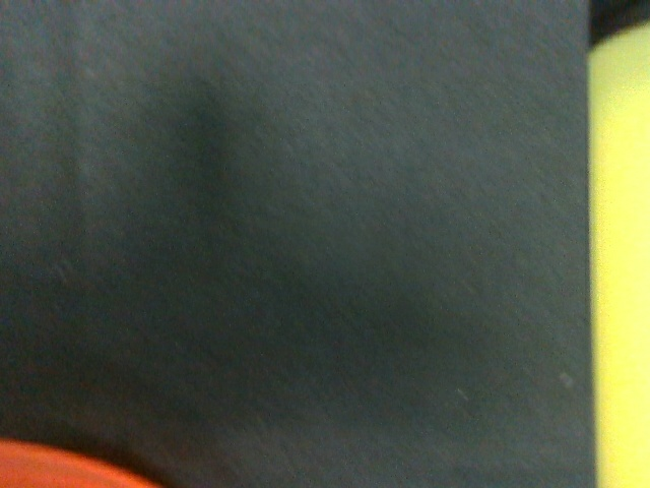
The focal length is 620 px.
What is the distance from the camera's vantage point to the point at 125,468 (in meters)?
0.167

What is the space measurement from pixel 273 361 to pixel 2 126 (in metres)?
0.096

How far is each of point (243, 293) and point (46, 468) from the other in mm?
62

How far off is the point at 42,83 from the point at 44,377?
0.079m

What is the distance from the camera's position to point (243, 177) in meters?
0.166

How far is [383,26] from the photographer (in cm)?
16.5

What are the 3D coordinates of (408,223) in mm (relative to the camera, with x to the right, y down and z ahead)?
(22, -6, 165)

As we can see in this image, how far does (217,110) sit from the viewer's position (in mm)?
166

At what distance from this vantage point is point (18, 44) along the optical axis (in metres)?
0.166

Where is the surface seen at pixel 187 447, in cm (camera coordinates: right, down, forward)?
(-3.7, 5.4, 16.7)

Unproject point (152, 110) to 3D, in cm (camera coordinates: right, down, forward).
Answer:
(-4.6, -3.6, 16.6)

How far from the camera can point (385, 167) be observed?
165 mm

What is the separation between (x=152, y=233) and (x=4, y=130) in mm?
48

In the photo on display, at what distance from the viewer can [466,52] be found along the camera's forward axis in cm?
16.4

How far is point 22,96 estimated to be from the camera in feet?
0.547

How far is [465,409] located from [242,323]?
0.064 meters

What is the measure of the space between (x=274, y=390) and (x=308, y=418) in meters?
0.012

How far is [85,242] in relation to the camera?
16.7cm
